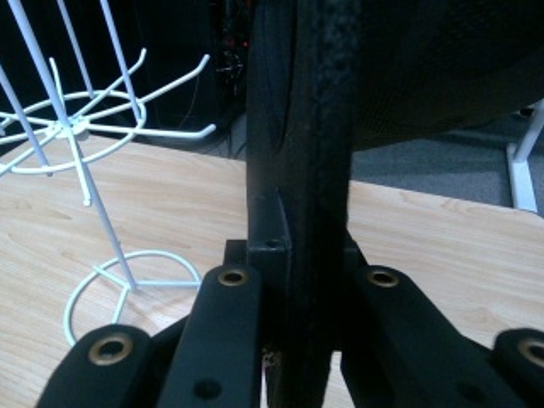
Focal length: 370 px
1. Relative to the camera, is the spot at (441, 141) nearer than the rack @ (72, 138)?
No.
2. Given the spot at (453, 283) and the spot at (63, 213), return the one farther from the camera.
The spot at (63, 213).
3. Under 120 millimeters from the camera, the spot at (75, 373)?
Yes.
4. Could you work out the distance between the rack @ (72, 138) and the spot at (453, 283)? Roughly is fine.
It comes to 372 millimeters.
